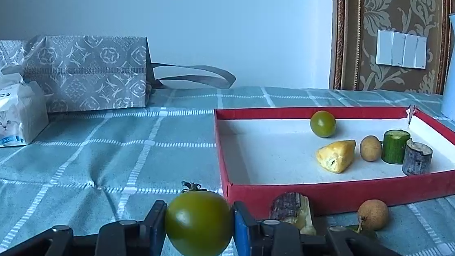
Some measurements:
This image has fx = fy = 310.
- From the camera's own point of view, is the tissue pack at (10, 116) toward its left or right?
A. left
B. right
- A. left
- To help someone find the tissue pack, should I tell them to look right of the green tomato at (198, 221) in the image?
A. no
B. yes
- A. no
- If a horizontal line swept down the image from its top edge, which would it touch first, the tissue pack or the green tomato at (198, 221)?
A. the tissue pack
B. the green tomato
- A. the tissue pack
- Pulled directly away from the camera, would the green tomato at (198, 221) lead the way ahead of the tissue pack?
A. no
B. yes
- A. no
- Should a centred tool travel towards or away from the left side of the frame to grab the patterned grey bag at (83, 73)?
A. towards
B. away from
- A. towards
- If a point cloud filter discards everything beyond a cutoff distance, which of the green tomato at (198, 221) or the tissue pack could survive while the other is cut?
A. the green tomato
B. the tissue pack
- A. the green tomato
